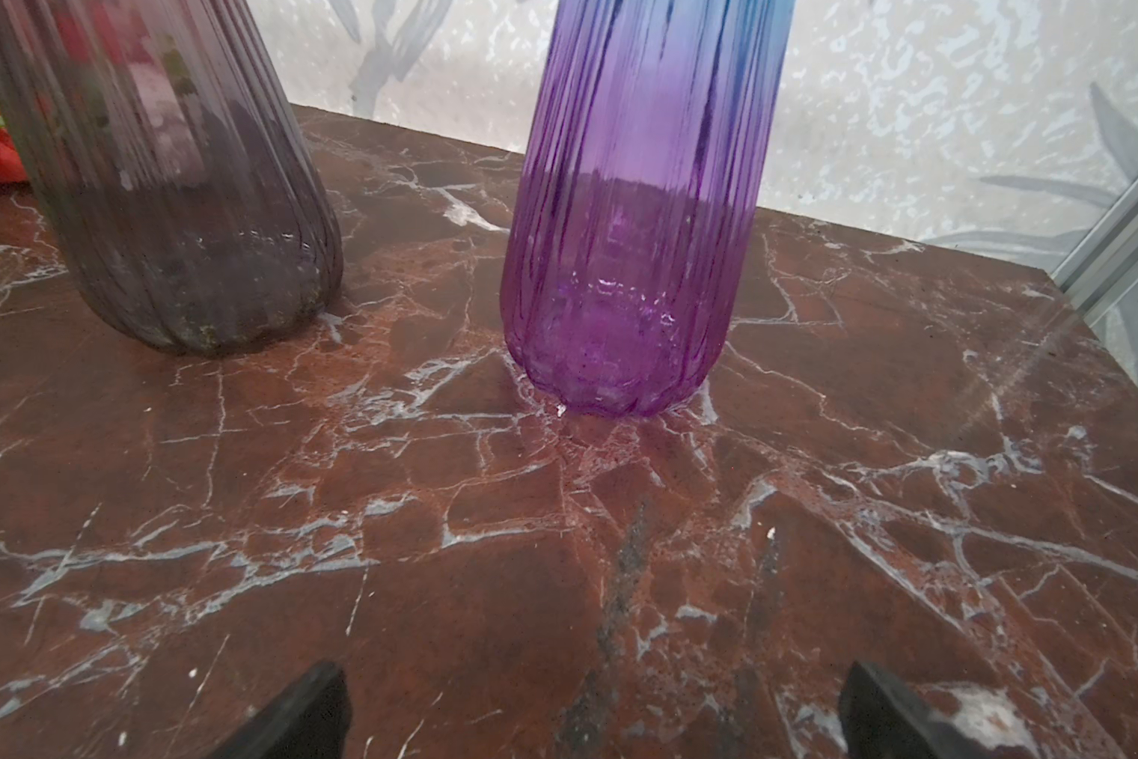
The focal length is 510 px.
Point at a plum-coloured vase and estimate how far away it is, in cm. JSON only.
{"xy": [675, 16], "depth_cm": 14.4}
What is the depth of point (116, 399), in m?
0.20
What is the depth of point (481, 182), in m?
0.36
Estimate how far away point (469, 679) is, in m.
0.16
